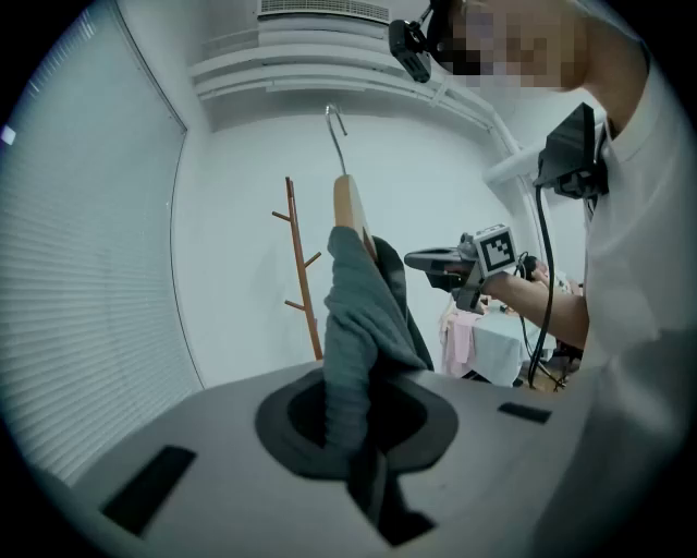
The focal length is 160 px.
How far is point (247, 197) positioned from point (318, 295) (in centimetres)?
82.8

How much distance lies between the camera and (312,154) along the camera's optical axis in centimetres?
104.8

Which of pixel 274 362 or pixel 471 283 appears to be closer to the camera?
pixel 471 283

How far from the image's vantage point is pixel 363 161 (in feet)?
3.59

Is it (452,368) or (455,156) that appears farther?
(455,156)

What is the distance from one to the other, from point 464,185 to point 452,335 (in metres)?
1.32

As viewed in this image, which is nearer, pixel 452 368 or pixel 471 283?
pixel 471 283

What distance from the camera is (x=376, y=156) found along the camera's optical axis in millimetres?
1115

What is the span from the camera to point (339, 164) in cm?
106.6

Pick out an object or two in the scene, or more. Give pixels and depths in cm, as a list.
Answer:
- metal hook (335, 125): 110.3 cm

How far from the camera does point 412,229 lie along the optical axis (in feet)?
3.56

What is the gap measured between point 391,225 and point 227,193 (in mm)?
1179

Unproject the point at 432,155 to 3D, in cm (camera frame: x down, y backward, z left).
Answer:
(-112.1, -121.4, -76.6)

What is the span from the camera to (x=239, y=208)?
93.6cm

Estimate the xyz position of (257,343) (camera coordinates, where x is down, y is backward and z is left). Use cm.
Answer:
(40.6, -87.7, 55.6)

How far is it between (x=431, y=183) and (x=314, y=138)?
1018mm

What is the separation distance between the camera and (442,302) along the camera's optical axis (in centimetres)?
105.8

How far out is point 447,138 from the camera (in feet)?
4.23
